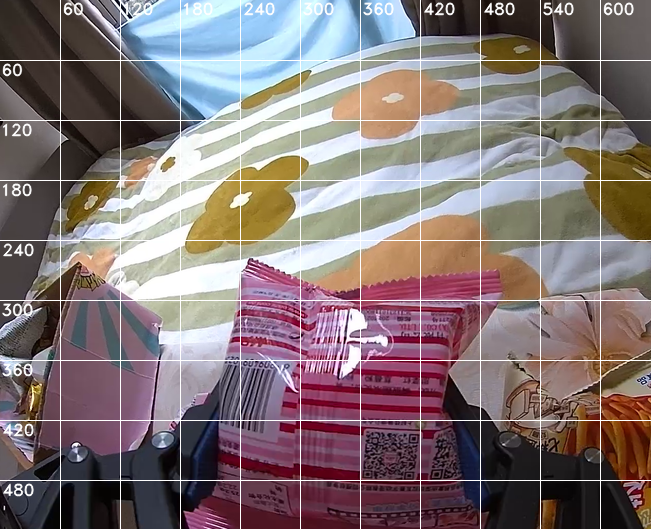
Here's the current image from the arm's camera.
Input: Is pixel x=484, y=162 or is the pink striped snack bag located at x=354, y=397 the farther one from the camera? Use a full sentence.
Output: Comparing pixel x=484, y=162 with the pink striped snack bag located at x=354, y=397, the object at greater depth is pixel x=484, y=162.
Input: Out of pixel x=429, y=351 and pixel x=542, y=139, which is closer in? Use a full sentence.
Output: In this photo, of pixel x=429, y=351 and pixel x=542, y=139, the one closer to the camera is pixel x=429, y=351.
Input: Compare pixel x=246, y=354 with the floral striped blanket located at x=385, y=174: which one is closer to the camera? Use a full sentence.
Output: Of the floral striped blanket located at x=385, y=174 and pixel x=246, y=354, the one nearer the lens is pixel x=246, y=354.
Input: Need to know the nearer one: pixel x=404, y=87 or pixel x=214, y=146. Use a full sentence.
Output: Of the two, pixel x=404, y=87 and pixel x=214, y=146, the one nearest the camera is pixel x=404, y=87.
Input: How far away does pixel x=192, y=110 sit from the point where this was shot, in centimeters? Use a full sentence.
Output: Seen from the camera, pixel x=192, y=110 lies at a depth of 131 centimeters.
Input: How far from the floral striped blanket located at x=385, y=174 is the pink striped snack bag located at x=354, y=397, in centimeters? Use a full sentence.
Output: The Euclidean distance from the pink striped snack bag located at x=354, y=397 to the floral striped blanket located at x=385, y=174 measures 48 centimeters.
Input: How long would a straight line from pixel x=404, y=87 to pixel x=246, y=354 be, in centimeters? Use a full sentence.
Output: Measured point to point, pixel x=404, y=87 and pixel x=246, y=354 are 73 centimeters apart.
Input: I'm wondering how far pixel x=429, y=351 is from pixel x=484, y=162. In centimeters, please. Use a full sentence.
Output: Measured point to point, pixel x=484, y=162 and pixel x=429, y=351 are 47 centimeters apart.
